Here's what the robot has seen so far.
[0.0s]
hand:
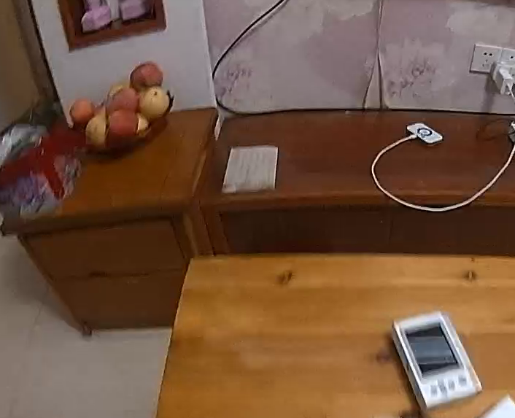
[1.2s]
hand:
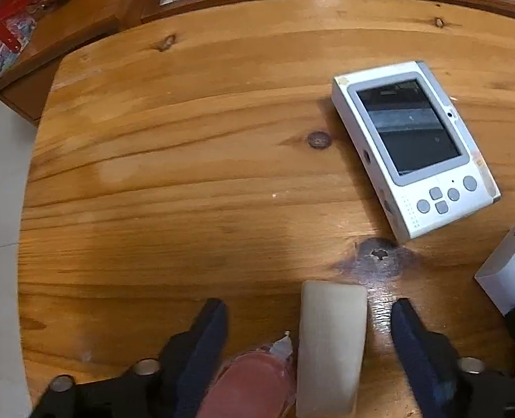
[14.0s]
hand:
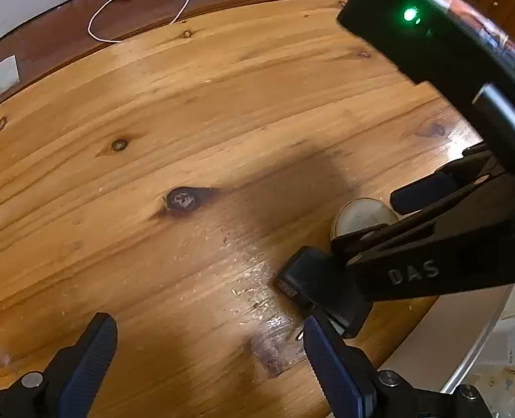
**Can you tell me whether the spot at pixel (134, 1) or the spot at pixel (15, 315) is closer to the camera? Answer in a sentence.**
That would be the spot at pixel (15, 315).

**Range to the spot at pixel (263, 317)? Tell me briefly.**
6.6 in, roughly.

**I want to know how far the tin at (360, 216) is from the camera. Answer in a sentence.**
The camera is 7.3 in from the tin at (360, 216).

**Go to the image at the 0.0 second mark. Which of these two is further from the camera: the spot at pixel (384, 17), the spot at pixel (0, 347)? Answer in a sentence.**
The more distant is the spot at pixel (0, 347).

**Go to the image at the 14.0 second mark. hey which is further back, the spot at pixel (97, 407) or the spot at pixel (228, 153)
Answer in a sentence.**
The more distant is the spot at pixel (228, 153).

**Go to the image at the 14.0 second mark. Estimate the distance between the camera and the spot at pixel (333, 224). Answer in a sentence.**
The depth is 7.5 in.

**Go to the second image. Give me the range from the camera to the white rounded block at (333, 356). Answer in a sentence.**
It's about 3.9 in away.

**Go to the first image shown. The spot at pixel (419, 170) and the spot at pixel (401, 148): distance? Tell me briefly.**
Best guess: 3.9 in.

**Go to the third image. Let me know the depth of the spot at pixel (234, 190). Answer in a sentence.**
The camera is 7.7 in from the spot at pixel (234, 190).

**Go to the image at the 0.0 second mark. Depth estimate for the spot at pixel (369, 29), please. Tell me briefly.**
Maybe 44.6 in.

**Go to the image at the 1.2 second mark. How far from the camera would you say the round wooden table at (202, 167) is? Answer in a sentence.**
The depth is 6.5 in.

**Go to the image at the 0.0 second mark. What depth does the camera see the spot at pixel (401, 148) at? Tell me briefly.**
Maybe 44.3 in.

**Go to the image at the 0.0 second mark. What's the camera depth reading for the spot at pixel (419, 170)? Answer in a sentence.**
Its depth is about 41.4 in.

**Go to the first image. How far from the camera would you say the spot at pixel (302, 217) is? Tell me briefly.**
Roughly 41.9 in.

